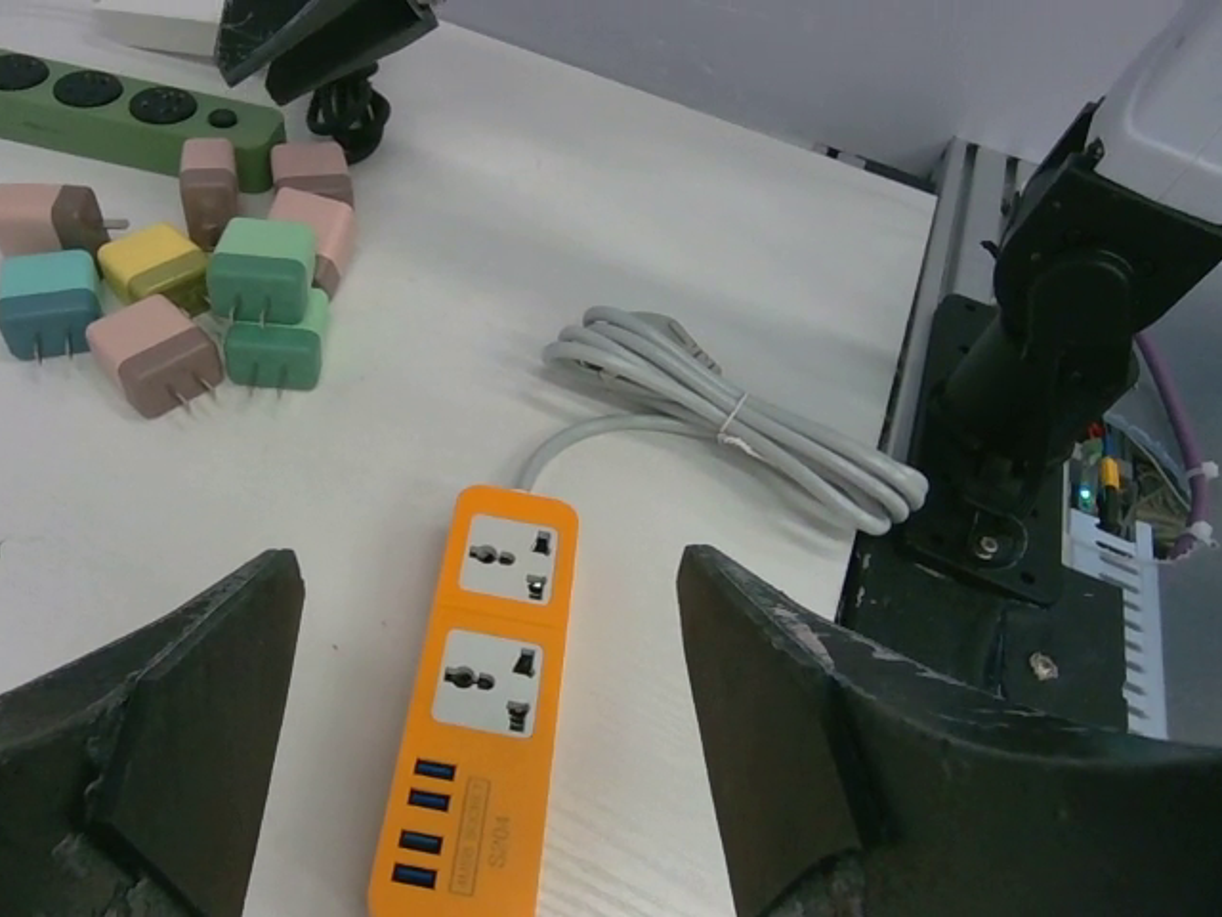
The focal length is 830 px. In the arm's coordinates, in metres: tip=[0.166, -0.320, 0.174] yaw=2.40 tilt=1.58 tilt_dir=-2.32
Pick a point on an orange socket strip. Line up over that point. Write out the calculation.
Orange socket strip: pixel (466, 807)
Where the gripper would land: (449, 801)
Gap right in the image ≈ 0.006 m
Gap up in the image ≈ -0.002 m
Image right, in the arm's axes = (cos(yaw), sin(yaw)) = (cos(2.40), sin(2.40)) = (-0.737, 0.675)
Image up, in the arm's axes = (-sin(yaw), cos(yaw)) = (-0.675, -0.737)
Move = gap right · image right + gap up · image up = 0.006 · (-0.737, 0.675) + (-0.002) · (-0.675, -0.737) = (-0.003, 0.006) m
Target = tip + move = (0.166, -0.320) + (-0.003, 0.006) = (0.163, -0.314) m
Distance to move = √((-0.003)² + 0.006²) = 0.007 m
Lined up already (within 0.02 m)? 0.007 < 0.02, so yes
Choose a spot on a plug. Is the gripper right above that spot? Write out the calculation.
Plug: pixel (44, 281)
Where the gripper would land: (449, 801)
Gap right in the image ≈ -0.190 m
Gap up in the image ≈ 0.222 m
Image right, in the arm's axes = (cos(yaw), sin(yaw)) = (cos(2.40), sin(2.40)) = (-0.737, 0.675)
Image up, in the arm's axes = (-sin(yaw), cos(yaw)) = (-0.675, -0.737)
Move = gap right · image right + gap up · image up = -0.190 · (-0.737, 0.675) + 0.222 · (-0.675, -0.737) = (-0.010, -0.292) m
Target = tip + move = (0.166, -0.320) + (-0.010, -0.292) = (0.156, -0.612) m
Distance to move = √((-0.010)² + (-0.292)²) = 0.292 m
Lined up (within 0.02 m)? 0.292 ≥ 0.02, so no
